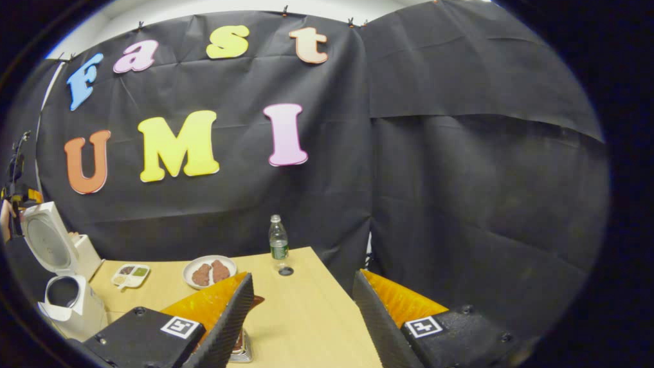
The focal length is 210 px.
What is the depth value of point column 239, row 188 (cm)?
Around 81.3 cm.
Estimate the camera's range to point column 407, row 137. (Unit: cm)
Around 89.7 cm.
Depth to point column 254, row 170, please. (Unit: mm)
Around 838 mm.
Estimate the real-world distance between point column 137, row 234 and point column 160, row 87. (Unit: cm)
Around 76.3 cm.
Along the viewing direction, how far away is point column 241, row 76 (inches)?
Around 31.6 in.
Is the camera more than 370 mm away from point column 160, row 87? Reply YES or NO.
YES.
